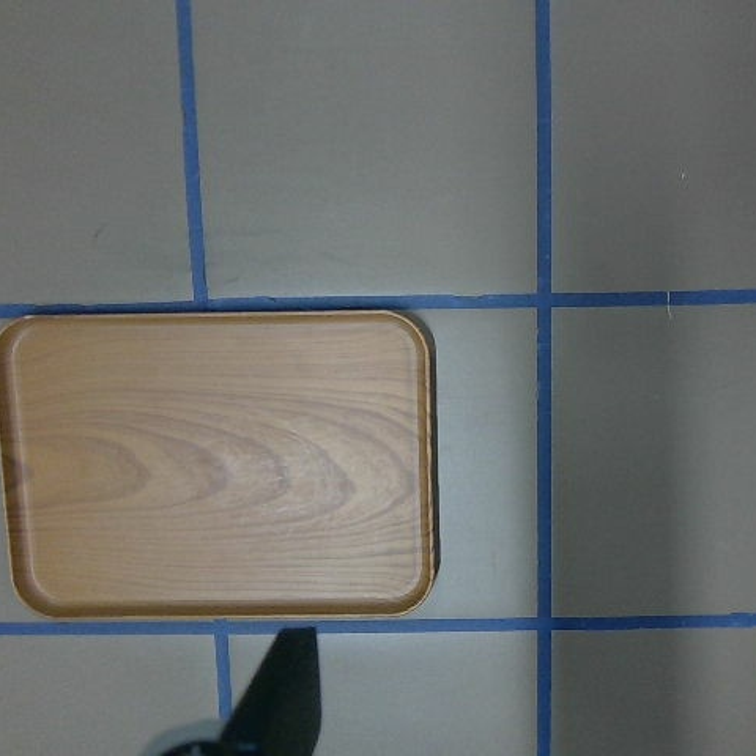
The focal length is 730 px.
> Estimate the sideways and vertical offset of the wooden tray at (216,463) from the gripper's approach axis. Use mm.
The in-plane displacement from the gripper axis to the wooden tray at (216,463) amounts to 204 mm to the left and 42 mm down.
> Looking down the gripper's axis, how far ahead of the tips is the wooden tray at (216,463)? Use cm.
36.5 cm ahead.
